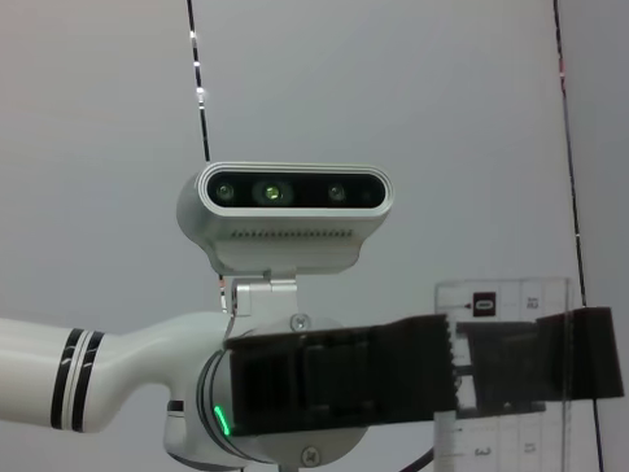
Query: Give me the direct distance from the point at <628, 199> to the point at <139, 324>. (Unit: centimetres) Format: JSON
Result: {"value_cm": 51.1}
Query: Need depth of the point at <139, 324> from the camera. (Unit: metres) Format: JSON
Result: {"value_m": 0.827}
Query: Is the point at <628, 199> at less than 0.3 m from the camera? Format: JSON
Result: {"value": false}
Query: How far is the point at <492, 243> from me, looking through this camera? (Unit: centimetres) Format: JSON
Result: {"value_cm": 88.2}
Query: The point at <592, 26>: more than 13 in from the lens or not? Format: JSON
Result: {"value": true}
